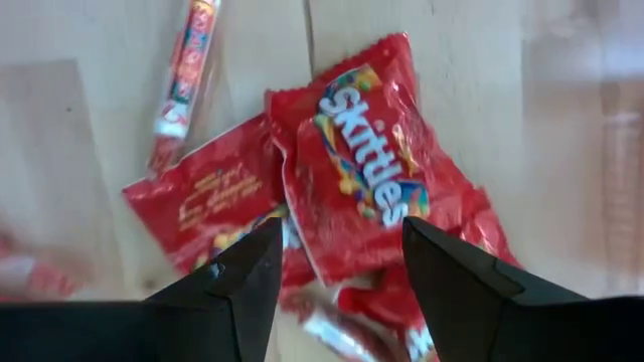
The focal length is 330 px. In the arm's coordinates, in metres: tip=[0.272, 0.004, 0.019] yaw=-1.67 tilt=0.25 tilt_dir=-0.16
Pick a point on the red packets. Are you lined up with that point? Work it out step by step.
Red packets: at (353, 210)
Going straight down, the gripper lands at: (347, 224)
Error right in the image: about 0.002 m
Error up in the image: about 0.005 m
Image right, in the arm's axes = (cos(yaw), sin(yaw)) = (cos(-1.67), sin(-1.67)) = (-0.099, -0.995)
Image up, in the arm's axes = (-sin(yaw), cos(yaw)) = (0.995, -0.099)
Move = error right * image right + error up * image up = 0.002 * (-0.099, -0.995) + 0.005 * (0.995, -0.099) = (0.005, -0.002) m
Goal = tip + move = (0.272, 0.004) + (0.005, -0.002) = (0.277, 0.002) m
Length of the move = sqrt(0.005^2 + (-0.002)^2) = 0.005 m
Lined up (within 0.02 m)? 0.005 < 0.02, so yes
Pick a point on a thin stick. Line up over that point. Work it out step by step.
Thin stick: at (181, 69)
Going straight down, the gripper lands at: (347, 224)
Error right in the image: about -0.062 m
Error up in the image: about 0.058 m
Image right, in the arm's axes = (cos(yaw), sin(yaw)) = (cos(-1.67), sin(-1.67)) = (-0.099, -0.995)
Image up, in the arm's axes = (-sin(yaw), cos(yaw)) = (0.995, -0.099)
Move = error right * image right + error up * image up = -0.062 * (-0.099, -0.995) + 0.058 * (0.995, -0.099) = (0.064, 0.056) m
Goal = tip + move = (0.272, 0.004) + (0.064, 0.056) = (0.336, 0.060) m
Length of the move = sqrt(0.064^2 + 0.056^2) = 0.085 m
Lined up before the move (within 0.02 m)? 0.085 >= 0.02, so no
